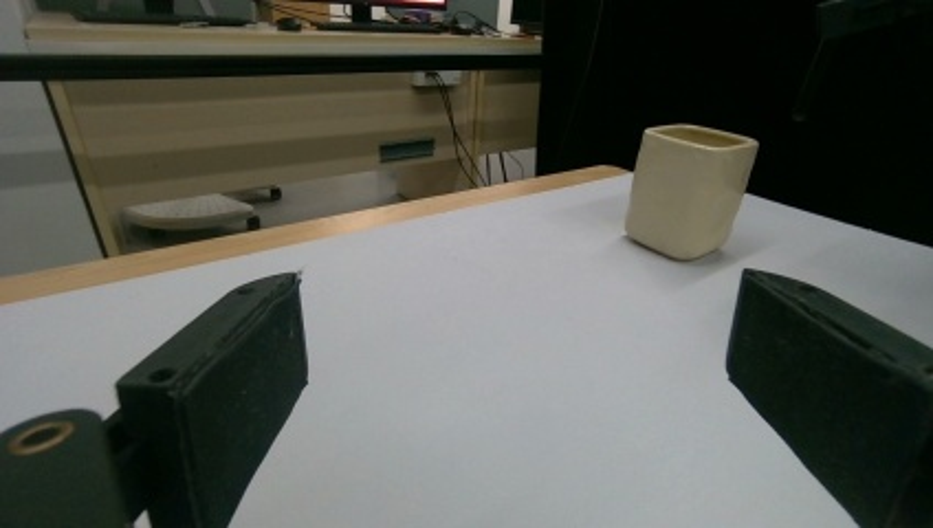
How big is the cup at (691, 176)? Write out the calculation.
Actual size ≈ 13.1 cm
Edges: (671, 258), (703, 128)
Apparent size = √((703 − 671)² + (258 − 128)²) = 134 px
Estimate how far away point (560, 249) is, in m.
0.455
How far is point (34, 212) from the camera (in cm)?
111.6
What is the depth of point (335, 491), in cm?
21.7
